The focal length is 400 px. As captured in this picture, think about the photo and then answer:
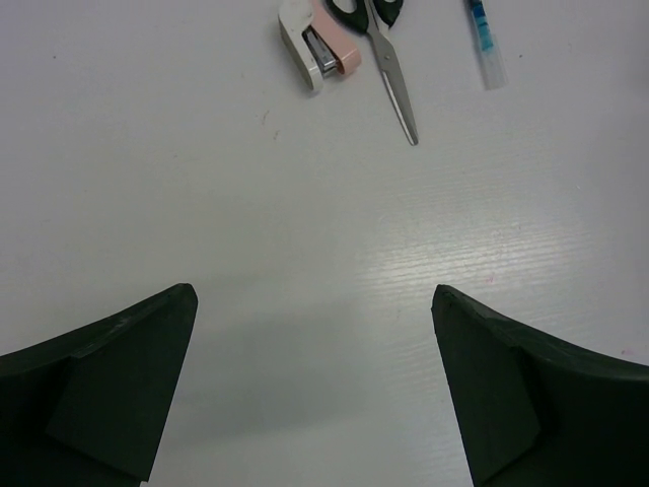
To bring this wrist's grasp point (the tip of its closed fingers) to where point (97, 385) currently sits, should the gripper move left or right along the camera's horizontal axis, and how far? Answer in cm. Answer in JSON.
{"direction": "left", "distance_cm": 4.6}

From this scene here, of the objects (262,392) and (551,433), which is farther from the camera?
(262,392)

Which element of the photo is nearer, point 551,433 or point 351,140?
point 551,433

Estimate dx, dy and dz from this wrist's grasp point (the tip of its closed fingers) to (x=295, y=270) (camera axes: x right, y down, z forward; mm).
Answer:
(-17, -1, 138)

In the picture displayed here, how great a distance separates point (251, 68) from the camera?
0.304 m

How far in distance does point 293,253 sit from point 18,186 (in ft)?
0.698

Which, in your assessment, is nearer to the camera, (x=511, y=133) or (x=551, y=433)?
(x=551, y=433)

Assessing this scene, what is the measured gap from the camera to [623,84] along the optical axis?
0.996ft

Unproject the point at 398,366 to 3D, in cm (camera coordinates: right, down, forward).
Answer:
(5.0, 8.4, 28.0)

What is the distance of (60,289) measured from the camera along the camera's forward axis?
0.285m

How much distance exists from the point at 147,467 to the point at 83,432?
38 millimetres

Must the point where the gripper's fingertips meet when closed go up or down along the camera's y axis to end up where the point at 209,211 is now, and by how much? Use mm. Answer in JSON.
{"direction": "up", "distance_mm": 44}

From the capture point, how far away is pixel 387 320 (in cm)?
28.4

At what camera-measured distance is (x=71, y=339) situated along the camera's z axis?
92 mm

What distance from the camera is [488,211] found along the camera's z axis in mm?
293

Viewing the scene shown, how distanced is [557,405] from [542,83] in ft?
1.011

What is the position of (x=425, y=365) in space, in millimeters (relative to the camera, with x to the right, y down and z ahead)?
(69, 83, 280)

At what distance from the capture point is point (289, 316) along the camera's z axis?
0.284 m

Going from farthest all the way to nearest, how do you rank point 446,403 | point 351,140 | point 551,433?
point 351,140, point 446,403, point 551,433

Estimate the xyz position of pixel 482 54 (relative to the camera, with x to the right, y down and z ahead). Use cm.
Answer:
(12.1, -15.1, 30.6)

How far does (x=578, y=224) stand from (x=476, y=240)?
3.09 inches

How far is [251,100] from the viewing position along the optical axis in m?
0.301

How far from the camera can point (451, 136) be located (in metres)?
0.299

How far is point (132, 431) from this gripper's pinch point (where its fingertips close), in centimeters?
7.2

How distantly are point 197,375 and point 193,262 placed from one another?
8.1 cm

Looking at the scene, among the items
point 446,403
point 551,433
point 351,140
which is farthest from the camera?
point 351,140

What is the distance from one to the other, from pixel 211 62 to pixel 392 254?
0.202m
